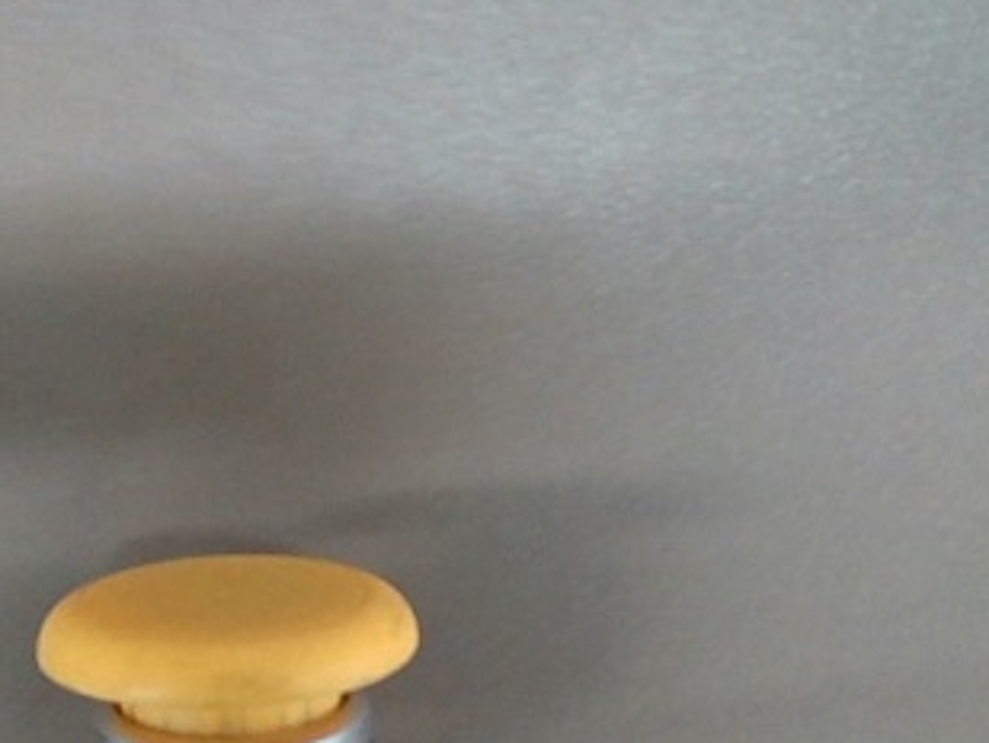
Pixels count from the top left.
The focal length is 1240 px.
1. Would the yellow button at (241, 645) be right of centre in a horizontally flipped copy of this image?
yes
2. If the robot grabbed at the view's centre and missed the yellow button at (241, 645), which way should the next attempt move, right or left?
left
